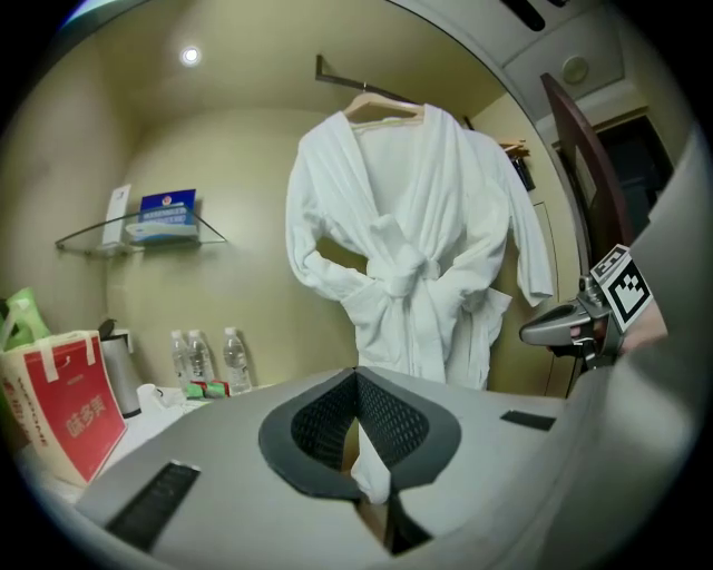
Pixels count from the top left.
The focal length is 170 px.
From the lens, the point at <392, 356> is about 9.6 in away.
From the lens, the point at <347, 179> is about 12.7 in away.
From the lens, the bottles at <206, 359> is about 15.3 in away.
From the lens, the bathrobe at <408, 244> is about 10.1 in away.
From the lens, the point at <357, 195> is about 12.5 in away.
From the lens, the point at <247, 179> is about 18.9 in away.
